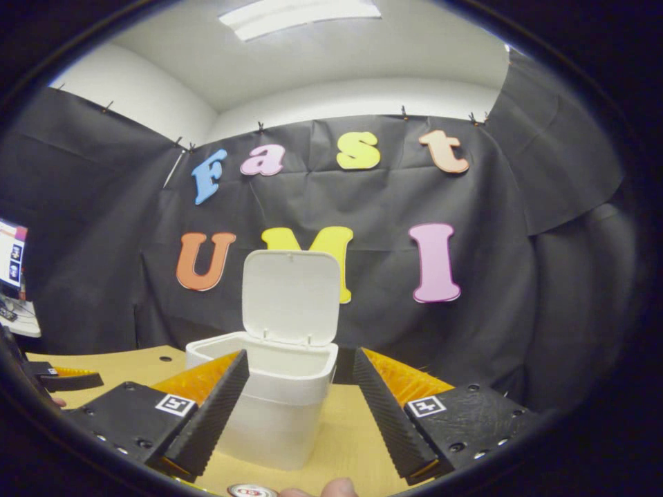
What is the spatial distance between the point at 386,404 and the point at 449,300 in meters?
0.669

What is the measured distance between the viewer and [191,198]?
997 millimetres

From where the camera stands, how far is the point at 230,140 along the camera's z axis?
1.100 meters

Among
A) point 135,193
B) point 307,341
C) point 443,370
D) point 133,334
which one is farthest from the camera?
point 135,193

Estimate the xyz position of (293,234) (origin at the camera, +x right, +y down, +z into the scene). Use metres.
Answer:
(-0.142, -0.060, 0.820)

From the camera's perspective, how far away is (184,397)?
0.062 m

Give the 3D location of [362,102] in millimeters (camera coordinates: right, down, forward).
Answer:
(289, -1312, 1374)

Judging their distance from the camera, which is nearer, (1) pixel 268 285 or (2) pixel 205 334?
(1) pixel 268 285

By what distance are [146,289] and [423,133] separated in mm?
1642

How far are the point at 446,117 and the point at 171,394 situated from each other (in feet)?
4.385

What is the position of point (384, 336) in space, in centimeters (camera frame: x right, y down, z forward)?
(18.0, 32.3, 65.9)

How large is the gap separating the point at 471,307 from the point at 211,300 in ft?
3.266

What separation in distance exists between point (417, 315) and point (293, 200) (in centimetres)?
67.6

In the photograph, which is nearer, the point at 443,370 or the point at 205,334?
the point at 443,370

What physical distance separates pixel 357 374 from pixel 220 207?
1024 millimetres

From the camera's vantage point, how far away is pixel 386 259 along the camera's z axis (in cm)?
73.4

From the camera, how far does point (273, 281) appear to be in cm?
40.2

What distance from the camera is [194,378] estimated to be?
0.084m

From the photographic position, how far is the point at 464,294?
0.631 metres

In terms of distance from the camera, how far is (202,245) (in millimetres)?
887

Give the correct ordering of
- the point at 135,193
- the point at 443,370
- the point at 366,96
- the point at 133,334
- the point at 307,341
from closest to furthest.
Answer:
the point at 307,341
the point at 443,370
the point at 133,334
the point at 135,193
the point at 366,96

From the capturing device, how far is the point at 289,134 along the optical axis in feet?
3.327
